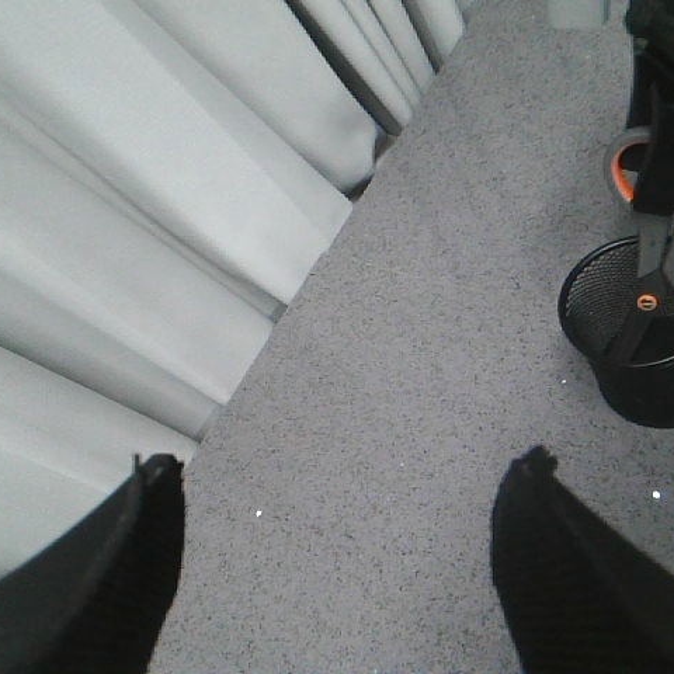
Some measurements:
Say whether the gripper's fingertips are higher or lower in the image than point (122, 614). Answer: higher
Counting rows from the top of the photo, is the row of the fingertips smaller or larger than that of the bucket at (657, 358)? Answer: larger
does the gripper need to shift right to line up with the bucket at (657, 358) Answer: yes
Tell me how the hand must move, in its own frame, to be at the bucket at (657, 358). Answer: right: 0.175 m; down: 0.086 m; forward: 0.245 m
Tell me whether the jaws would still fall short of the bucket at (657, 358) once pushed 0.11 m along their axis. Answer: yes
